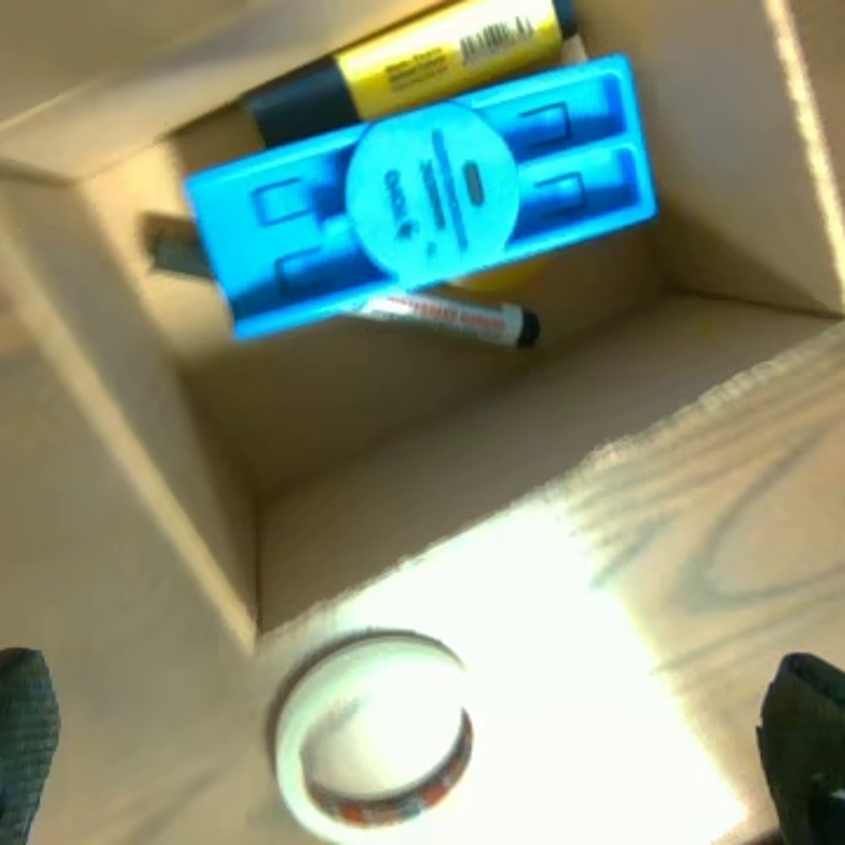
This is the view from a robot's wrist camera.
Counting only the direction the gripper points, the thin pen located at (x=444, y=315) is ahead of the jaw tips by 18.9 centimeters.
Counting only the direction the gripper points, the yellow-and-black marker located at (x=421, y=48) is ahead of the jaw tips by 20.2 centimeters.
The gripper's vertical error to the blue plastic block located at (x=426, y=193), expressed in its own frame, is 3.3 centimeters up.
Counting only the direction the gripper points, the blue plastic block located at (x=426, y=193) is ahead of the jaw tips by 16.4 centimeters.
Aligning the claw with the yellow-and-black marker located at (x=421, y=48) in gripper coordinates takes 0.7 centimeters to the right and 7.3 centimeters up.
